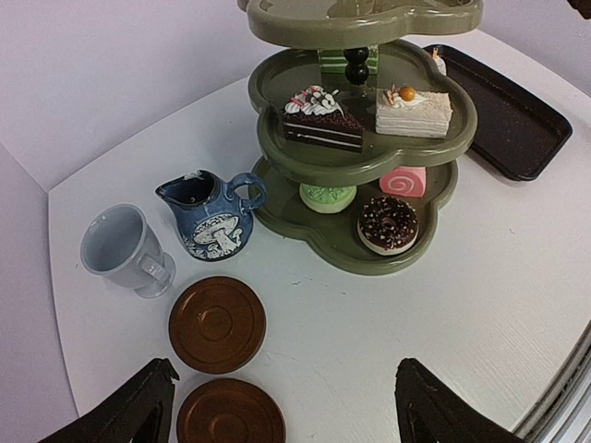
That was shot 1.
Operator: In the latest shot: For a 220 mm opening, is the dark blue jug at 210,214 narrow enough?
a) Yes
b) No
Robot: a
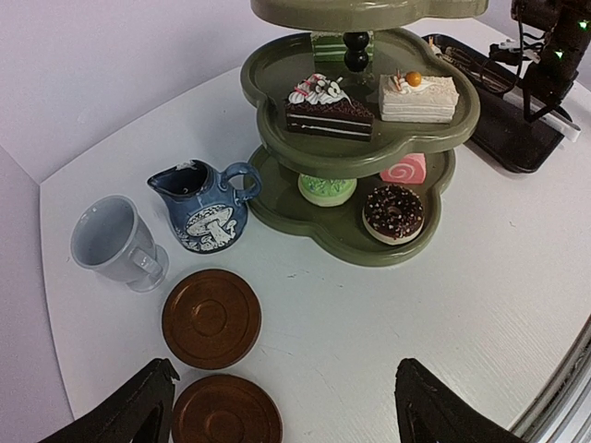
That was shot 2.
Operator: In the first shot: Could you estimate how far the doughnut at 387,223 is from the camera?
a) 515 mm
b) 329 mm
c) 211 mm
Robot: b
